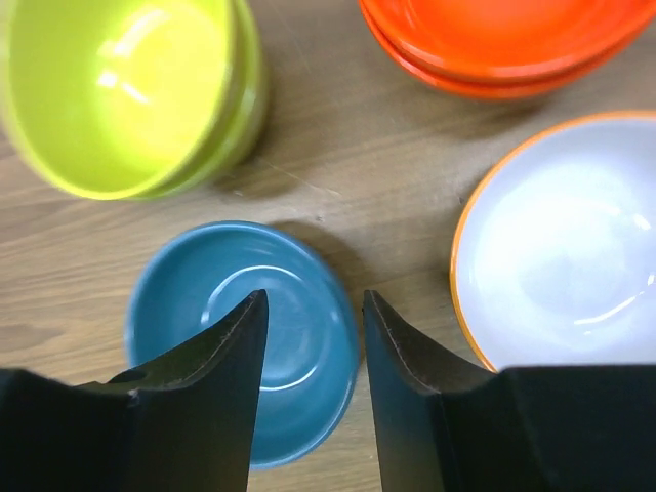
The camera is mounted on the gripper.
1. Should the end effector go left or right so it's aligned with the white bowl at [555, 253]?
right
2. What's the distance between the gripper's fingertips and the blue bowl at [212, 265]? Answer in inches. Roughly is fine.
3
